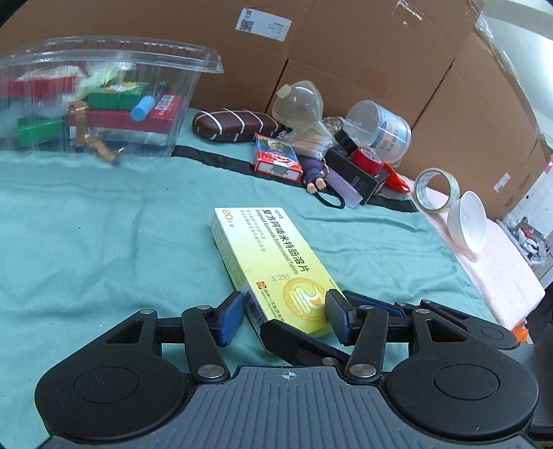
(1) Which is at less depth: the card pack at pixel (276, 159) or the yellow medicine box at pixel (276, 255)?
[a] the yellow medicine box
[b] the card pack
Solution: [a]
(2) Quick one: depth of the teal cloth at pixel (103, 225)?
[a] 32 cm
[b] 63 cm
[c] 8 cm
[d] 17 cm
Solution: [d]
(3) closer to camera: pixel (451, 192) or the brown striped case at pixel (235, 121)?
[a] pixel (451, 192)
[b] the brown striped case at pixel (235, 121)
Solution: [b]
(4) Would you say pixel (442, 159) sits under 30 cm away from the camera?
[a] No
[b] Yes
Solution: [a]
